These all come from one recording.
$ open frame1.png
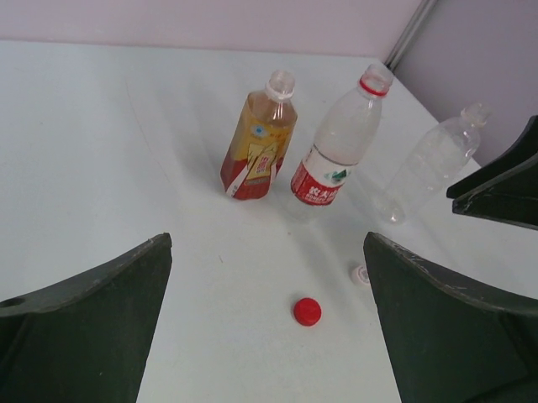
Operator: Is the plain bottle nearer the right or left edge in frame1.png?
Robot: right
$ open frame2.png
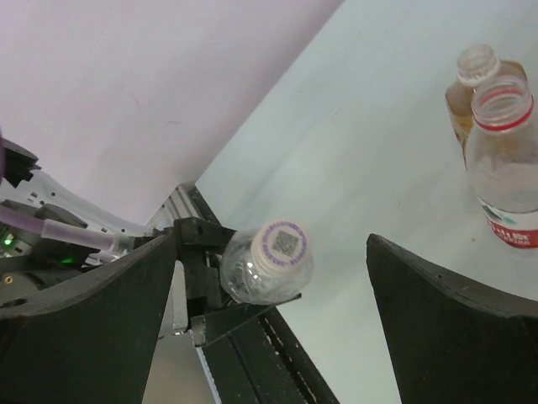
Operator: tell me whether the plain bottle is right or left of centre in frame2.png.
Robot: right
